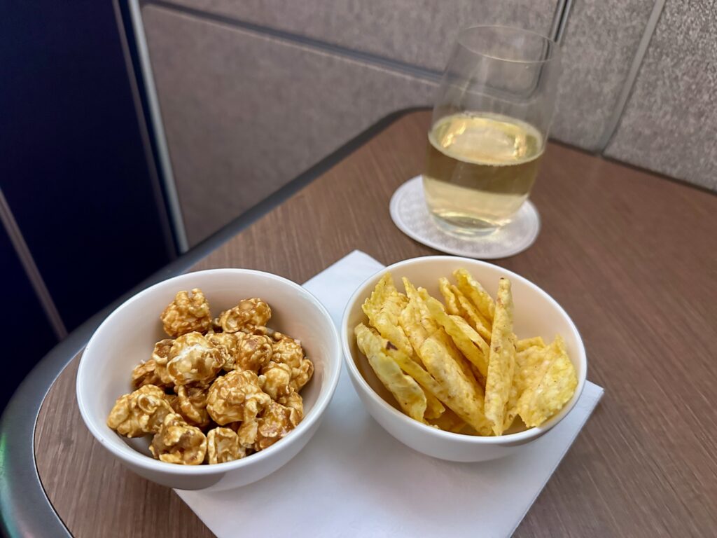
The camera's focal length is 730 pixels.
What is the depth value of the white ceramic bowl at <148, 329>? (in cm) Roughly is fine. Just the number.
32
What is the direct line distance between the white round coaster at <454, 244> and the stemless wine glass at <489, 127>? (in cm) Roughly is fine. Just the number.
7
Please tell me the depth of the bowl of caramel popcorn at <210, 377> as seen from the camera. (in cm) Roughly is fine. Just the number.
30
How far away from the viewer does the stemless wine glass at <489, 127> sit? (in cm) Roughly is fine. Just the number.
41
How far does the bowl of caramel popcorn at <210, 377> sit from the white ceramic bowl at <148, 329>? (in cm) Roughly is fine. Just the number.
4
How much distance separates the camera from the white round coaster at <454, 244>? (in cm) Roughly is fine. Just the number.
42
